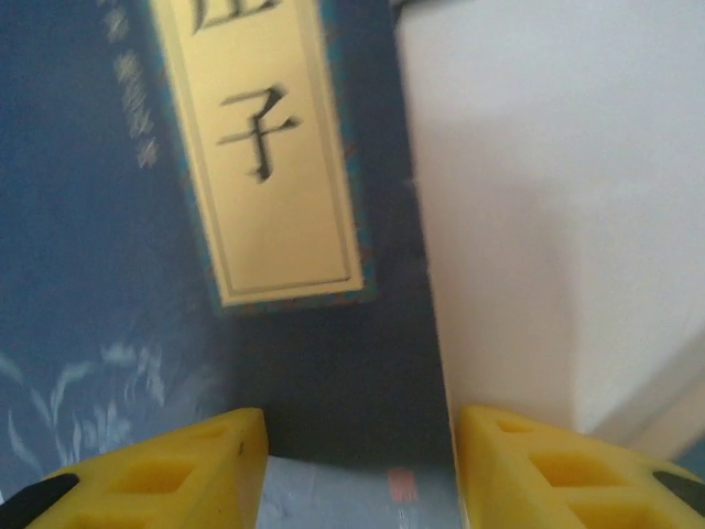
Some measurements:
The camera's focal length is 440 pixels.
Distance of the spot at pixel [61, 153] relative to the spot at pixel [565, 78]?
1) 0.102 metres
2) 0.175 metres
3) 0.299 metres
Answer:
1
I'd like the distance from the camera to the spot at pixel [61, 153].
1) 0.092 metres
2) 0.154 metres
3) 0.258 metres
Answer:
1
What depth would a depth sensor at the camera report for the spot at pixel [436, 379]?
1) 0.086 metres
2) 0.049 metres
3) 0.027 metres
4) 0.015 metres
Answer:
1
